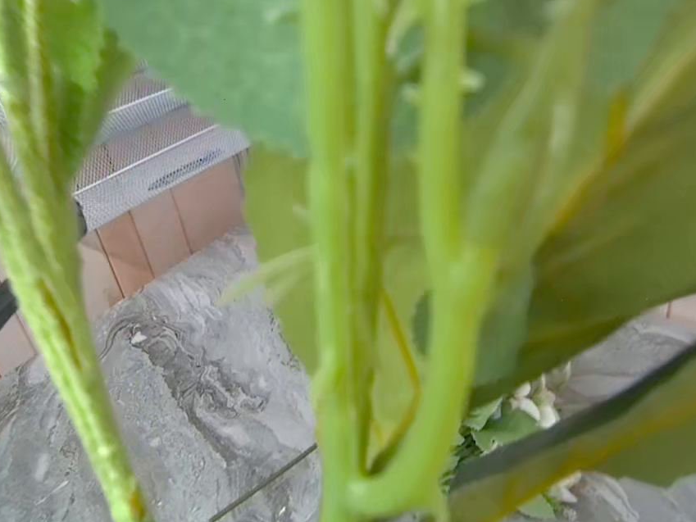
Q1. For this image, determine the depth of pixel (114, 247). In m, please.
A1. 0.795 m.

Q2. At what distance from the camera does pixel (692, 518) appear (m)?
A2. 0.388 m.

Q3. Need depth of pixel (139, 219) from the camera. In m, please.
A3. 0.815 m.

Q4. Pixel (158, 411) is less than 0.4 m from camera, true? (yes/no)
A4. No.

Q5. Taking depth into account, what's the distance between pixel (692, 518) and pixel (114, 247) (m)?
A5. 0.732 m.

